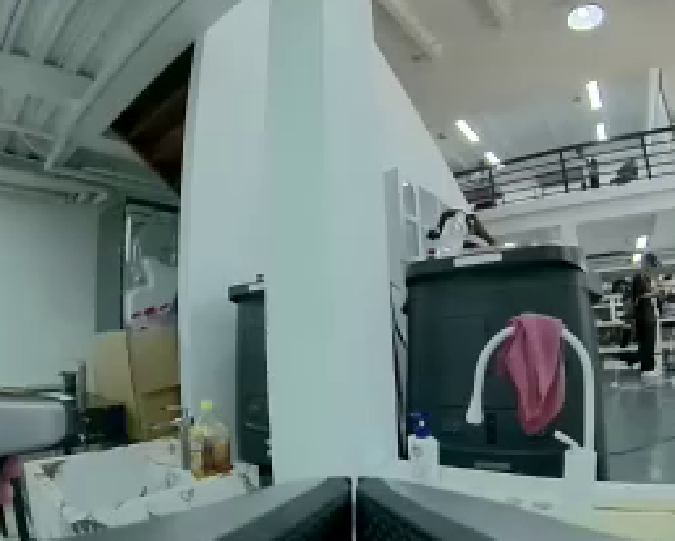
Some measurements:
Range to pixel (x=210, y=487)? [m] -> 0.786 metres.
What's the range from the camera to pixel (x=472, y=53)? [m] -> 5.765 metres.
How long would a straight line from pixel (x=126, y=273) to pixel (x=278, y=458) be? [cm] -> 182.5 centimetres.
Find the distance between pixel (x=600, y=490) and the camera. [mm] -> 581 millimetres.
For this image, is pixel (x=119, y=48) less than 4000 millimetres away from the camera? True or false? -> True.
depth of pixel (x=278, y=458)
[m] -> 0.875 metres.
